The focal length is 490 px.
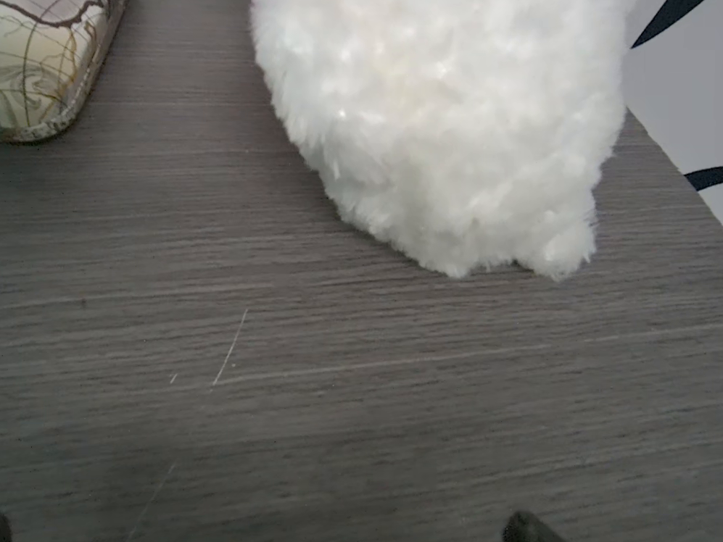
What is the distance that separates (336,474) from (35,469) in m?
0.082

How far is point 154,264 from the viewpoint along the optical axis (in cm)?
15.9

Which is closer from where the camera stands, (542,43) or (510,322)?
(542,43)

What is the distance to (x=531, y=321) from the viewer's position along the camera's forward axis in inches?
7.62

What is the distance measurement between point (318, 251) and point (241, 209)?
3.4 centimetres

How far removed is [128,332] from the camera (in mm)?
144

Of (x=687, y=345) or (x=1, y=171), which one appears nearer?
(x=1, y=171)

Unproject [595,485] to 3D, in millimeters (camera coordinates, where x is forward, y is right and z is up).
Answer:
(165, 68, -60)

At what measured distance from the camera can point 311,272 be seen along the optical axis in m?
0.175

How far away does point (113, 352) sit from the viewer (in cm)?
13.9

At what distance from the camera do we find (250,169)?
0.639 ft

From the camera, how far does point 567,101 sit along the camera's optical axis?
134 millimetres

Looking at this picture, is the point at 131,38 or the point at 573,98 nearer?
the point at 573,98

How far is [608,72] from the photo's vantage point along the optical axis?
0.137 m

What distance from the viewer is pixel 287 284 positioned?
0.556 feet

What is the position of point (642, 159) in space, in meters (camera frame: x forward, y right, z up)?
(0.289, 0.144, 0.056)

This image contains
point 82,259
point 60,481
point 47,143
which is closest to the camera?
point 60,481

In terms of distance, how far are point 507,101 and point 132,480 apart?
134 mm

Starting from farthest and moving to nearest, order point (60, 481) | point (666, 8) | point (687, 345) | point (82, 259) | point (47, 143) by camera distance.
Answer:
point (666, 8)
point (687, 345)
point (47, 143)
point (82, 259)
point (60, 481)

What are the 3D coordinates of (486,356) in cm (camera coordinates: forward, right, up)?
(17.8, 4.0, -2.7)

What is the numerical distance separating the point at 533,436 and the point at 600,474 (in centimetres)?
2.2

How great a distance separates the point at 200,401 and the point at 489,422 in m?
0.091

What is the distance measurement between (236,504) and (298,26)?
0.392ft
